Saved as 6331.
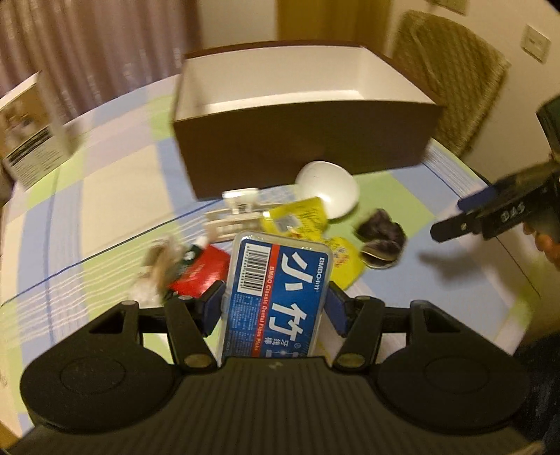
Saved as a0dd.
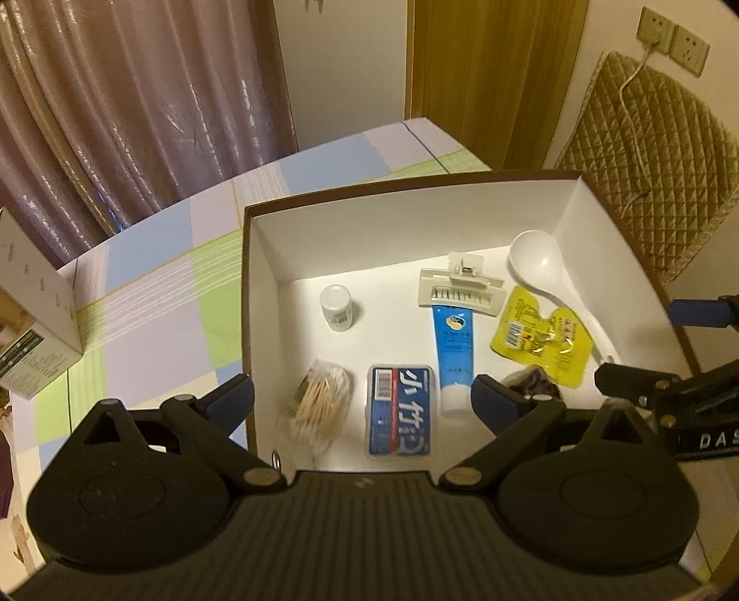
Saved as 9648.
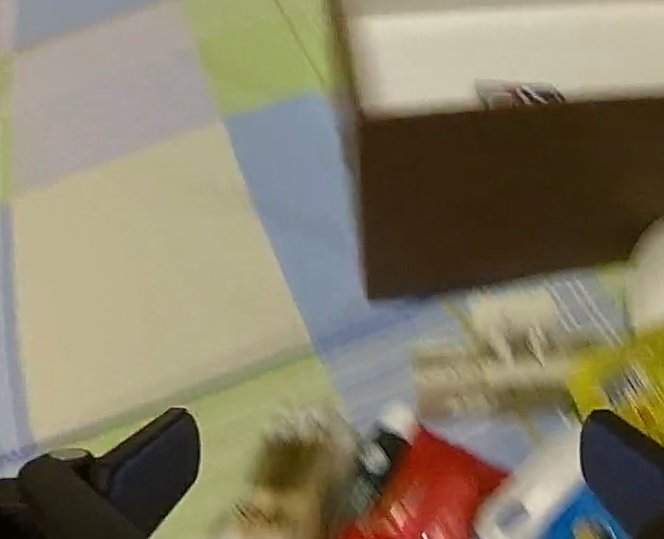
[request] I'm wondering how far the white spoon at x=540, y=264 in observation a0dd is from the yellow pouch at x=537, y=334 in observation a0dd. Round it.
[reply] Around 9 centimeters
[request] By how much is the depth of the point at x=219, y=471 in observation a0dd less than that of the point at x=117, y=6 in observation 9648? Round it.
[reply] 46 centimeters
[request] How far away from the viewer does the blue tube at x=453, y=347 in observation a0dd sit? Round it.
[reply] Around 31 centimeters
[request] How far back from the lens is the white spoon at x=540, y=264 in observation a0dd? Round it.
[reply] Around 36 centimeters
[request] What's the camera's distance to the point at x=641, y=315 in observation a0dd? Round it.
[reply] Around 25 centimeters
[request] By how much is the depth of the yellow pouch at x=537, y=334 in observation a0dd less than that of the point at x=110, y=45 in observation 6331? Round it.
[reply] 62 centimeters
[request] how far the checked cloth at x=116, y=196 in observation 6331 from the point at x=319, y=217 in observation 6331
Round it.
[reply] Around 29 centimeters
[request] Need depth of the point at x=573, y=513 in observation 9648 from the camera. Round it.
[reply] Around 25 centimeters
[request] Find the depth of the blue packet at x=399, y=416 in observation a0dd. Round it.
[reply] Around 26 centimeters
